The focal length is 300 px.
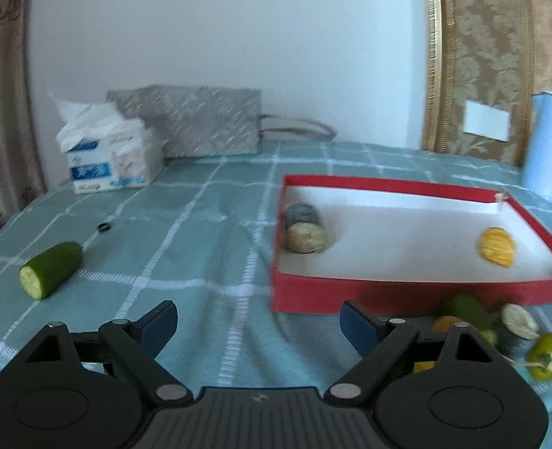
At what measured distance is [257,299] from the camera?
211 millimetres

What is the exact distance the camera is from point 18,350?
0.140 metres

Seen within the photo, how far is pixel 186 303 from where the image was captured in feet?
0.674

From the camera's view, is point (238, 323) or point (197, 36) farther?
point (197, 36)

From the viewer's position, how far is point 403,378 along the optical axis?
6.1 cm

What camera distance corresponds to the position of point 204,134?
0.491m

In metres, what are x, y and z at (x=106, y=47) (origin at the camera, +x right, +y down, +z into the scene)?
(-0.498, -0.539, 0.669)

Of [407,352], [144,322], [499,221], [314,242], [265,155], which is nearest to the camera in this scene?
[407,352]

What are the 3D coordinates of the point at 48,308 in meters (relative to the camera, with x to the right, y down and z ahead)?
(-0.185, 0.068, 0.184)

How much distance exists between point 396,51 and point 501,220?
1.920ft

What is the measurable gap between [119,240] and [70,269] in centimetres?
6.6

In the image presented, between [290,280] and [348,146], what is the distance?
48.5 cm

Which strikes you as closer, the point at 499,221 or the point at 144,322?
the point at 144,322

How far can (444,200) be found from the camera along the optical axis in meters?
0.347

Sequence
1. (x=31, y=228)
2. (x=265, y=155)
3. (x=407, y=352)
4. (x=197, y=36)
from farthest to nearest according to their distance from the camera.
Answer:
(x=197, y=36) > (x=265, y=155) > (x=31, y=228) > (x=407, y=352)

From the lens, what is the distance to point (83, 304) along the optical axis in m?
0.195

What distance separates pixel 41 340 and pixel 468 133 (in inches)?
35.88

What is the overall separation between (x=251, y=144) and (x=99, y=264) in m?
0.337

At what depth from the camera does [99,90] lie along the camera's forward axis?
73.1cm

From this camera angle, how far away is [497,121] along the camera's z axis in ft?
2.120

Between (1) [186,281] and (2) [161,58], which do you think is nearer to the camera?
(1) [186,281]

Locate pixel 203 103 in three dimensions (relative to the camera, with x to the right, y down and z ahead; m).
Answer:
(-0.124, -0.211, 0.476)

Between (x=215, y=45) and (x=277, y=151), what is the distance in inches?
16.25
